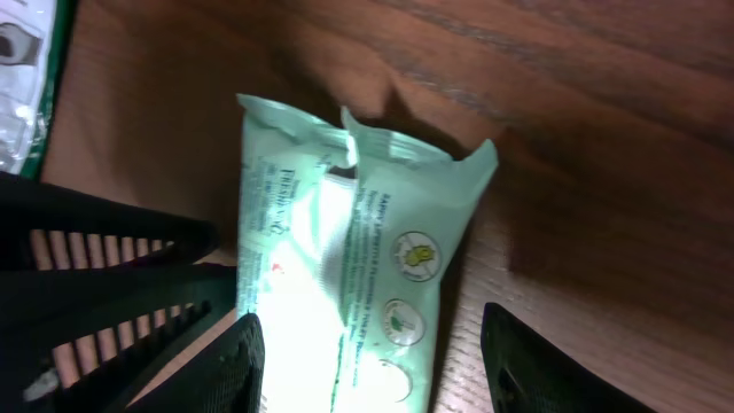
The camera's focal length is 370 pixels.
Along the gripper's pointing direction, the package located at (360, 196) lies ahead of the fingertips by 2.5 cm.
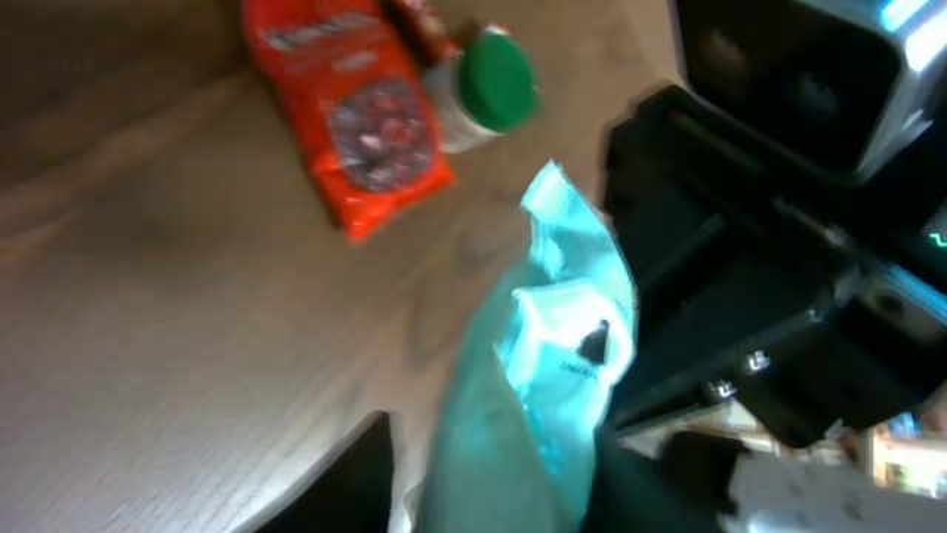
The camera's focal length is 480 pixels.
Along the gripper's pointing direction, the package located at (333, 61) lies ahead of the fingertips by 25.7 cm.
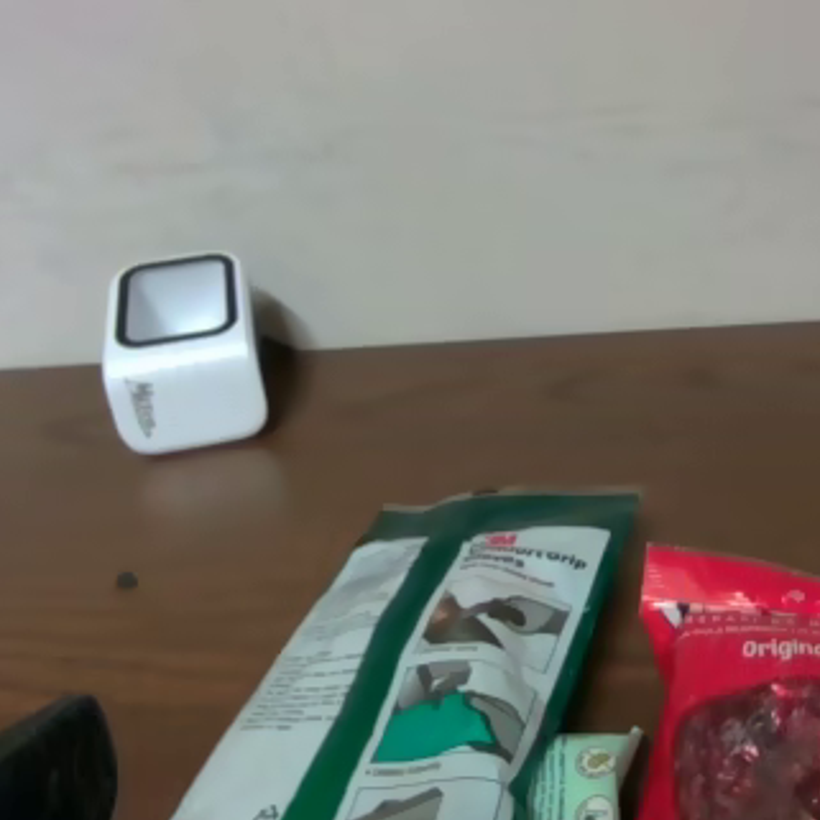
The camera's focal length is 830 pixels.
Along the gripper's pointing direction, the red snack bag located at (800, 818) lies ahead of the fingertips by 9.9 cm.
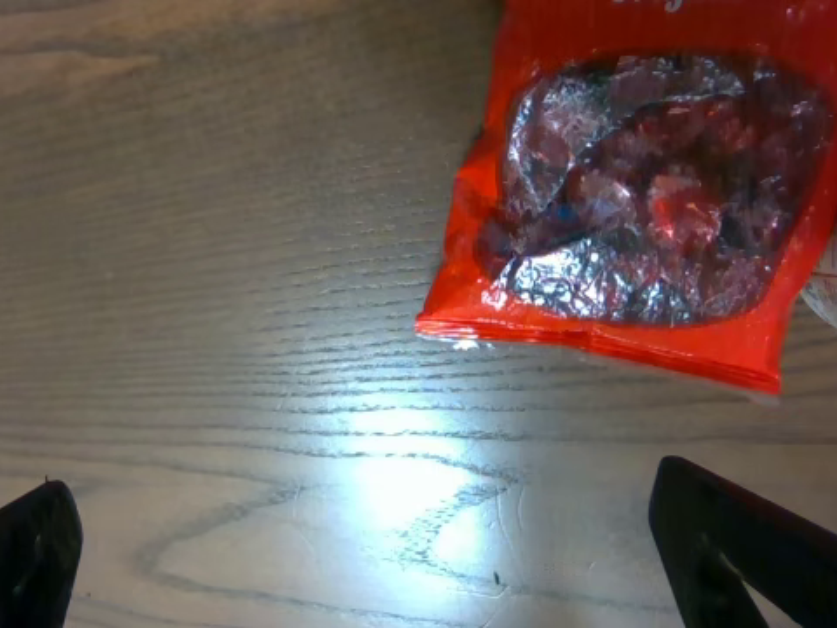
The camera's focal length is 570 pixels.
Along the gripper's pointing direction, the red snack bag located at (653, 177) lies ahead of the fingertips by 8.0 cm.
